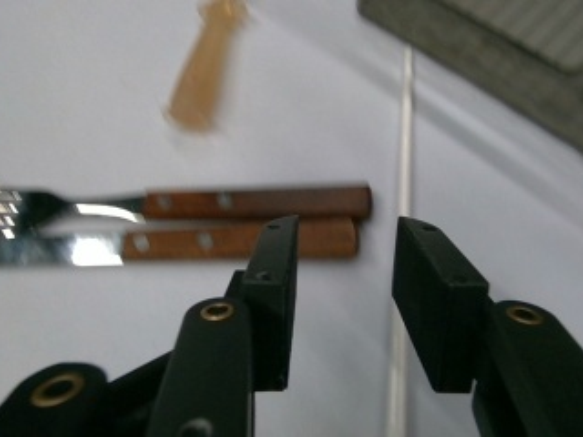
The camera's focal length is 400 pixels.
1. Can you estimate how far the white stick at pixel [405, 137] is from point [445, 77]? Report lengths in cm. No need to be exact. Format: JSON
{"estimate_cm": 4}
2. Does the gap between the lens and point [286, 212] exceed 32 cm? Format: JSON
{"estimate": false}
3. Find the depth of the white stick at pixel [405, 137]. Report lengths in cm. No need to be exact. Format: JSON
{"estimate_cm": 18}
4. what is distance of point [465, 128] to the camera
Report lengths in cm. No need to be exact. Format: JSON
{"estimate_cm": 18}
